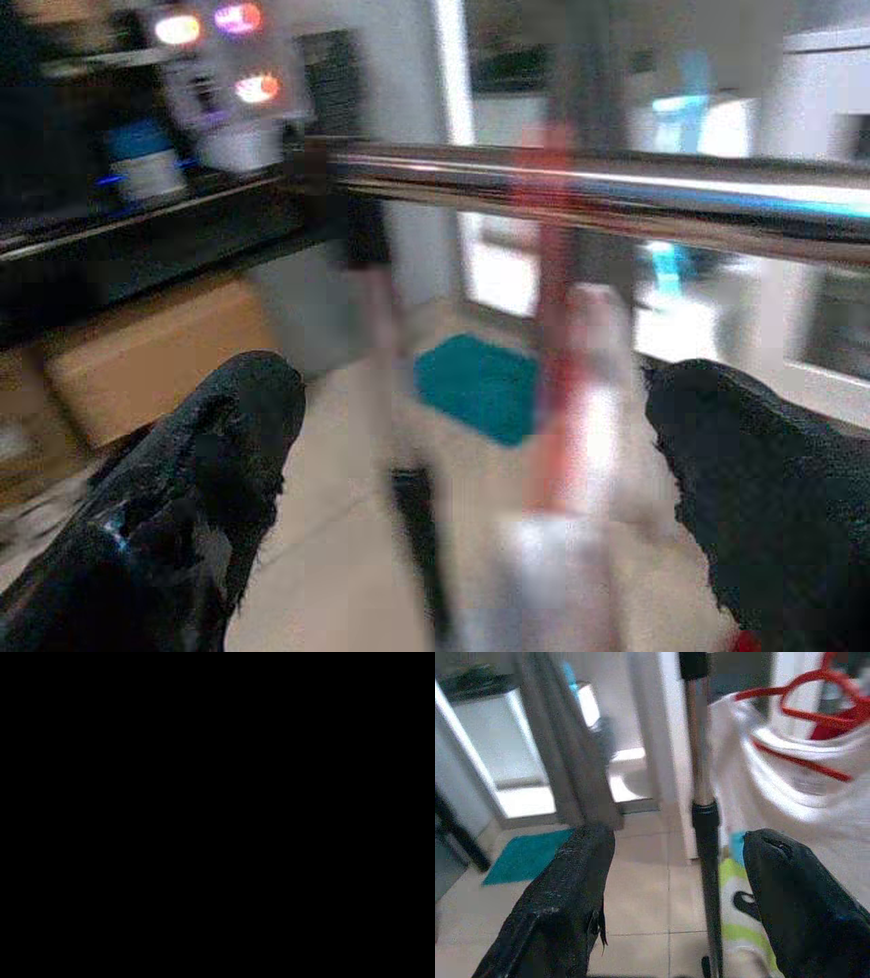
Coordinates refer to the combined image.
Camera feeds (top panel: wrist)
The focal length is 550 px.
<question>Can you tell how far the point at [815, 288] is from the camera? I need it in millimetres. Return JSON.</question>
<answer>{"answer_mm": 704}</answer>
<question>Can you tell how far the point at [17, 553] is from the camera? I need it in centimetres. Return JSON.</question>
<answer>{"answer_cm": 125.7}</answer>
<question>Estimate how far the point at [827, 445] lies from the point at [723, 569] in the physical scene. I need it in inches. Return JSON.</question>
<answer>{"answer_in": 1.0}</answer>
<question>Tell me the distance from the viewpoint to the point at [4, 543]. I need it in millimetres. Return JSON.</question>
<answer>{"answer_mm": 1292}</answer>
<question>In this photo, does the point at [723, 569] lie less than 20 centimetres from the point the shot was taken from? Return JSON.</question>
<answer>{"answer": true}</answer>
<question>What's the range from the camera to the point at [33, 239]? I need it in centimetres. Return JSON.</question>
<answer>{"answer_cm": 105.9}</answer>
